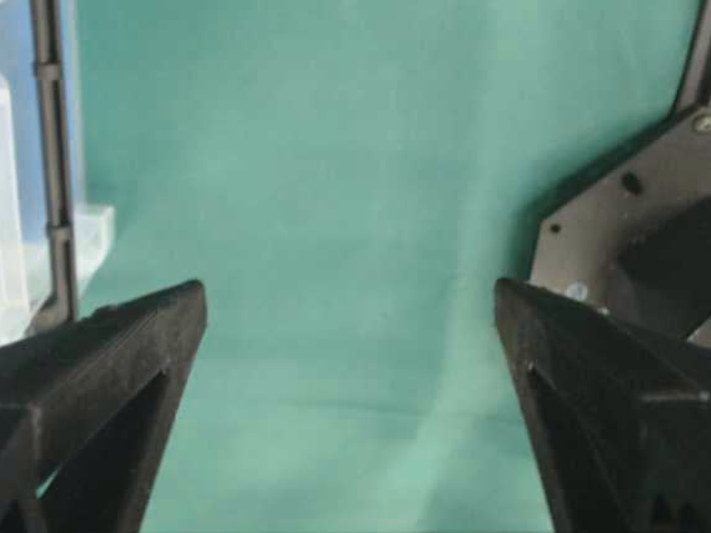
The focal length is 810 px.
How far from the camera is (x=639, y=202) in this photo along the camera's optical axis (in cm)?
37.2

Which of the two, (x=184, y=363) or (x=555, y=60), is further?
(x=555, y=60)

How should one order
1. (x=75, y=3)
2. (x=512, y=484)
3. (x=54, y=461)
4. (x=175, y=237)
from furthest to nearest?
(x=512, y=484) → (x=175, y=237) → (x=75, y=3) → (x=54, y=461)

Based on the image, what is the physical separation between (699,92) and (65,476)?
341 mm

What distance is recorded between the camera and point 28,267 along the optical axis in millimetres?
290

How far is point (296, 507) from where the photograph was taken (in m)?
0.490

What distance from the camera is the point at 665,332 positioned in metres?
0.376

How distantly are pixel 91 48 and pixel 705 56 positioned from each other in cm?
27.8

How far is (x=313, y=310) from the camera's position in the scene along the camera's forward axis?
0.431 m

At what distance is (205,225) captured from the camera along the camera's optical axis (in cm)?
41.0

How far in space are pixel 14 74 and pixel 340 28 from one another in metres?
0.156

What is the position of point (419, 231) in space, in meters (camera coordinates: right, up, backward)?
(0.032, 0.018, -0.411)

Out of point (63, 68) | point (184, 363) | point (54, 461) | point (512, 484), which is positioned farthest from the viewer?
point (512, 484)

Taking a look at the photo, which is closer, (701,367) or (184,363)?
(701,367)

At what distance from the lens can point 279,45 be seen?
0.372 m

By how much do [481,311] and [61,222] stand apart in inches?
8.73

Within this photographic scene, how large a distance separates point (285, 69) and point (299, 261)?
3.87 inches

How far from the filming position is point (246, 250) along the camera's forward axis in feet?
1.365

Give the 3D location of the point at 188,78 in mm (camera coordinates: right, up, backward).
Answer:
(-78, 88, -378)

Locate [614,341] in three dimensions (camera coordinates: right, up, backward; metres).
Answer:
(0.036, -0.010, -0.113)

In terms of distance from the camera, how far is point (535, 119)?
0.385m

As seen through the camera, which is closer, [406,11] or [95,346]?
[95,346]

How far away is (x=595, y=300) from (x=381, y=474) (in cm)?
16.6
